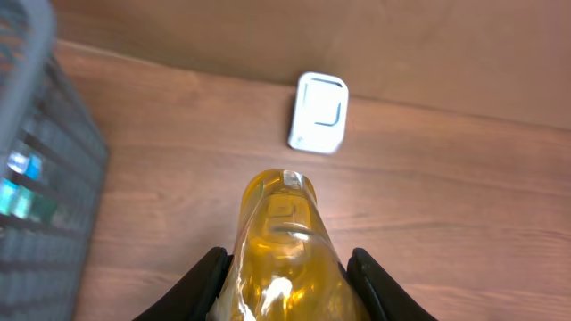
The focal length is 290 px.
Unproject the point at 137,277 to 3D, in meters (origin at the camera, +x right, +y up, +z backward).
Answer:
(-0.228, -0.179, -0.442)

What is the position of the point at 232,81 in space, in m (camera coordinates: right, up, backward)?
(-0.109, 0.162, -0.587)

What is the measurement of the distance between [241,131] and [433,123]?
1.393 ft

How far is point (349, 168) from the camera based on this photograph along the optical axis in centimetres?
56.9

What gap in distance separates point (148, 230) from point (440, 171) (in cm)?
57.1

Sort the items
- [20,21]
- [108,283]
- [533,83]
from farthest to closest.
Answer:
1. [533,83]
2. [108,283]
3. [20,21]

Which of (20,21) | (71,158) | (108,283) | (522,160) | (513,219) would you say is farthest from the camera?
(522,160)

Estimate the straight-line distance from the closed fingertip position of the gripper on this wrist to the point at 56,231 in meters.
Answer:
0.353

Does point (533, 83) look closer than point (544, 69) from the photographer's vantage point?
No

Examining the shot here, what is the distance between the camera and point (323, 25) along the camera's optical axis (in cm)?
46.1

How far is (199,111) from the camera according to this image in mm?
552

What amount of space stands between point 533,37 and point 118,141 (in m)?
0.706

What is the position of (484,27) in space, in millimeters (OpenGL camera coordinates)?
(305, 207, -441)

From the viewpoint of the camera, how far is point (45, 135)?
0.953 feet

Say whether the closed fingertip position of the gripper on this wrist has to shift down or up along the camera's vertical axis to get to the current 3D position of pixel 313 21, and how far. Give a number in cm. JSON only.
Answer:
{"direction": "up", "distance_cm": 25.5}

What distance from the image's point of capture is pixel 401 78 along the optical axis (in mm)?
566

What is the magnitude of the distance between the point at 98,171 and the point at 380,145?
51.0 cm

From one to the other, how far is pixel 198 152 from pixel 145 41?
0.736ft

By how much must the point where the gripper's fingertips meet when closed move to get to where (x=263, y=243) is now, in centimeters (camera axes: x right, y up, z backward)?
(-0.6, 0.9, 0.8)

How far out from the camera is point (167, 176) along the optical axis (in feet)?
1.645

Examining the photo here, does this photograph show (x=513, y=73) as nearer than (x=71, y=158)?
No

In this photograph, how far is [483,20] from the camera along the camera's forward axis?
429 millimetres

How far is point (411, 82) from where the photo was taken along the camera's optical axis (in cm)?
57.6

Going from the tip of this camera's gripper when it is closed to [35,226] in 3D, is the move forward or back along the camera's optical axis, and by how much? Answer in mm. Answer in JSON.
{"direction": "forward", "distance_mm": 190}

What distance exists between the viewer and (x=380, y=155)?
592mm

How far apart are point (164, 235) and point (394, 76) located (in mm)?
508
